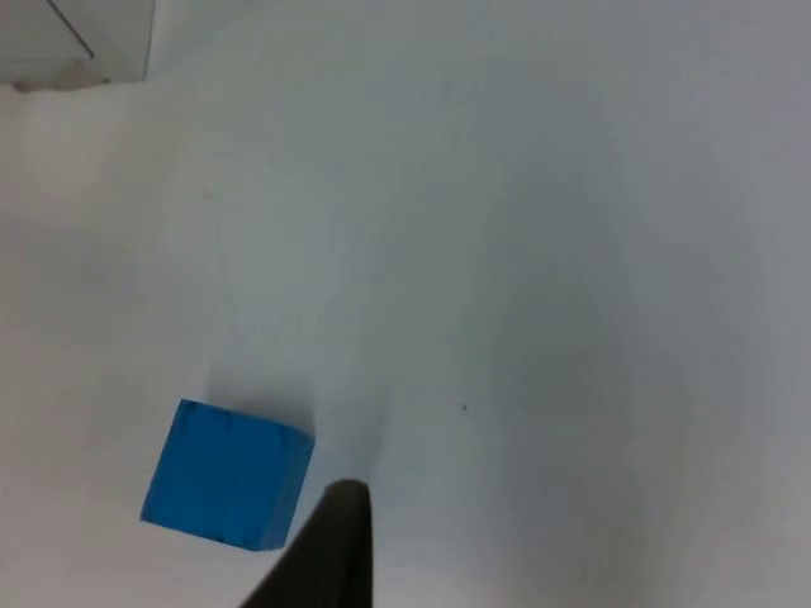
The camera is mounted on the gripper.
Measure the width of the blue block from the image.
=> 2.3 inches
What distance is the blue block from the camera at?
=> 11.8 inches
